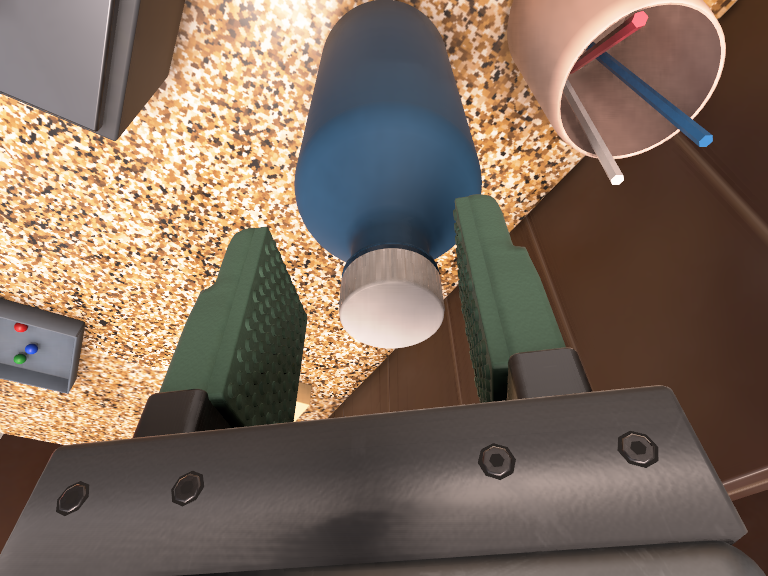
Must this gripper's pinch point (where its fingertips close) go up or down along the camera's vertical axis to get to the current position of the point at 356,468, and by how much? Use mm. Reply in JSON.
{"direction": "down", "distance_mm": 32}

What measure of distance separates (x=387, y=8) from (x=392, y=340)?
203 millimetres

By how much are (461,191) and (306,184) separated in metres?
0.063

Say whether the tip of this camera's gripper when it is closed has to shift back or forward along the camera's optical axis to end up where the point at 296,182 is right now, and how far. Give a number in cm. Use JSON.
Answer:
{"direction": "forward", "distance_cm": 6.3}

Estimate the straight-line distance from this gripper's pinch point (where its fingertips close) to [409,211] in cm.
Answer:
4.8

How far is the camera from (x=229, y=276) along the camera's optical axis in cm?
10.7

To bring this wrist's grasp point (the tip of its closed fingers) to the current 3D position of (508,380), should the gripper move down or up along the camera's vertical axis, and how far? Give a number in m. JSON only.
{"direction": "down", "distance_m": 0.023}

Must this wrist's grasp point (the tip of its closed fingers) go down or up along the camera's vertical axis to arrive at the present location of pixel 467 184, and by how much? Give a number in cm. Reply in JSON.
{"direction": "up", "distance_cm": 3.6}

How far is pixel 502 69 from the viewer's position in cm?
30.9

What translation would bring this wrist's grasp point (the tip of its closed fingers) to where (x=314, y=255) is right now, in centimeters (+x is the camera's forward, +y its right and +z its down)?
(29.8, -6.2, -2.4)

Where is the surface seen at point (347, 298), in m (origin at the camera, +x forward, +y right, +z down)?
(0.148, -0.012, 0.003)

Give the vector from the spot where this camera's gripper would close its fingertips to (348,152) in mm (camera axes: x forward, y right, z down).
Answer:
(42, -10, -45)

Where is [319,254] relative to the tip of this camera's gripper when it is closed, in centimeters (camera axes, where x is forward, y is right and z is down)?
(29.7, -5.7, -2.5)

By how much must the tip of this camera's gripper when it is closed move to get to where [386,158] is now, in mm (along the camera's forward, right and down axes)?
(40, 4, -42)

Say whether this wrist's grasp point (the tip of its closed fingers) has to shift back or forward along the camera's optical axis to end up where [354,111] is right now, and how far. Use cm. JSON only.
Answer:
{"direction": "forward", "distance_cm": 4.5}

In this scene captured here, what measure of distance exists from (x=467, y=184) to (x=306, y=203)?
0.067m

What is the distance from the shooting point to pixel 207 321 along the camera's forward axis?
0.097 metres

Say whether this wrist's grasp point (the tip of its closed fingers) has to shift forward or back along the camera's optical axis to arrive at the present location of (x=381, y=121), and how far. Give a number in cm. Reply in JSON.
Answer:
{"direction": "forward", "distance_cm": 4.1}

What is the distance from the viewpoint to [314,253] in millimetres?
427

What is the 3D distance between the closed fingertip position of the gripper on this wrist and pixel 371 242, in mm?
32
